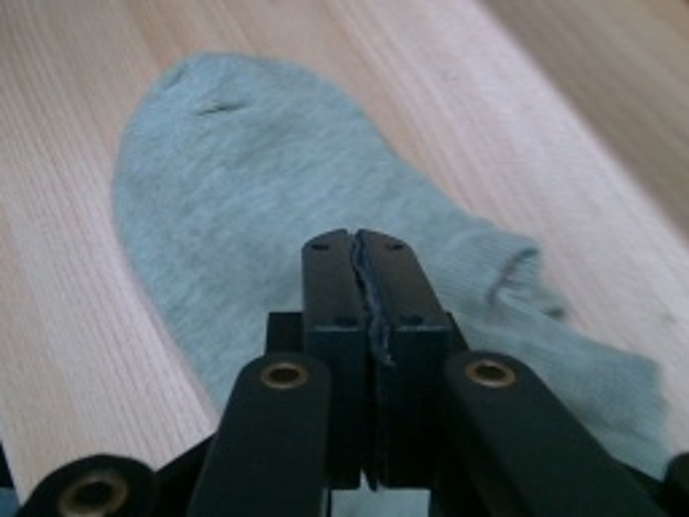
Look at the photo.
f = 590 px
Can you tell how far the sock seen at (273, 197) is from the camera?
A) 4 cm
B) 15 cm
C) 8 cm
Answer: B
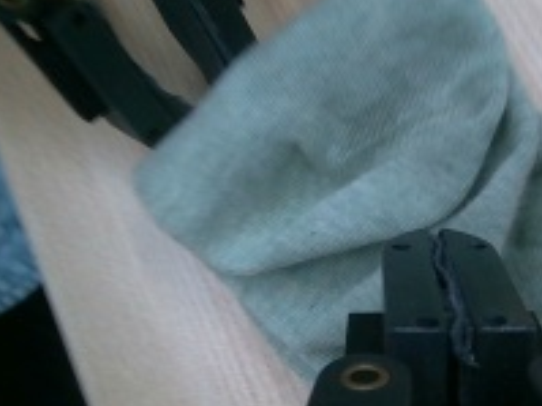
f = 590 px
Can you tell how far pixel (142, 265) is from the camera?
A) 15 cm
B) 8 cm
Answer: A
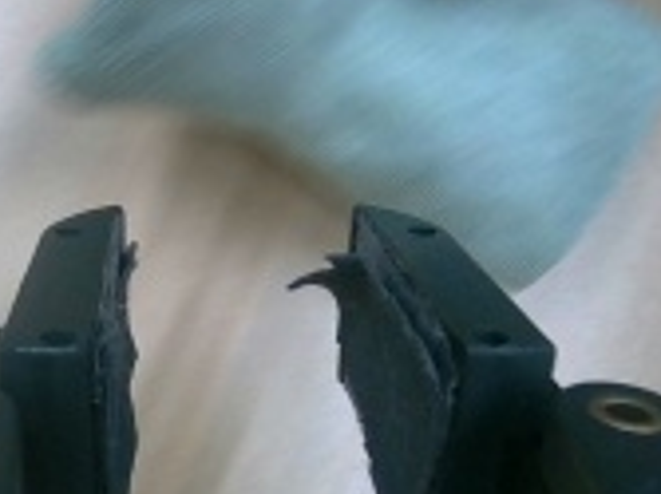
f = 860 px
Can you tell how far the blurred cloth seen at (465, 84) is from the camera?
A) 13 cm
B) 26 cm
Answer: A
